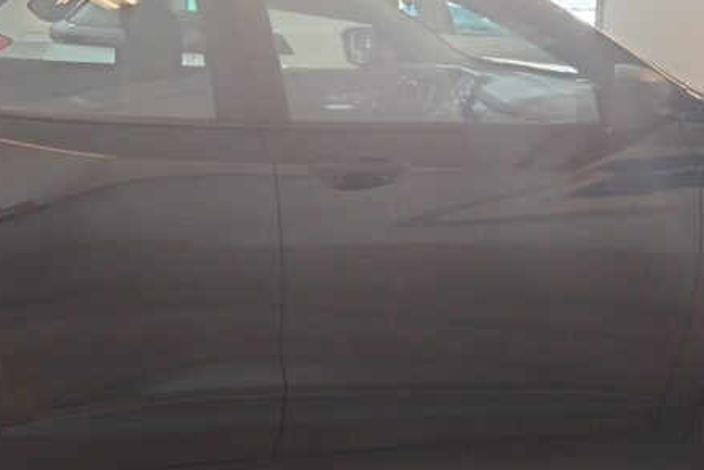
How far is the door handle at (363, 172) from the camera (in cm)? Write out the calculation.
Opposite edges: (313, 170), (403, 170)
True size: about 20.2 cm
Apparent size = 403 - 313 = 90 px
Focal length: about 1130 px
Distance from the camera = focal length * true size / apparent size = 1130 * 20.2 / 90 = 253.6 cm
